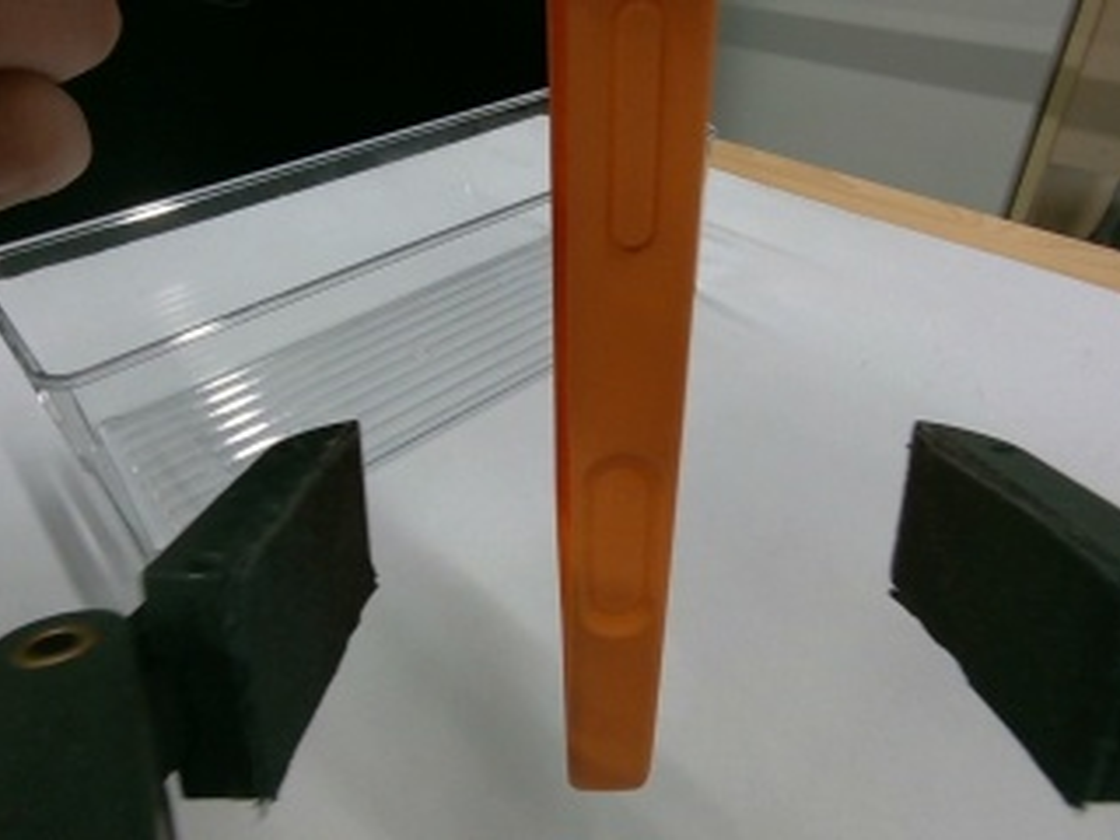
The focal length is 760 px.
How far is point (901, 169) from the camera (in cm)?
142.9
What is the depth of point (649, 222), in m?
0.065
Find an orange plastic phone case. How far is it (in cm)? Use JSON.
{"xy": [631, 43], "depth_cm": 5.9}
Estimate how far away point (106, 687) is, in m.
0.056
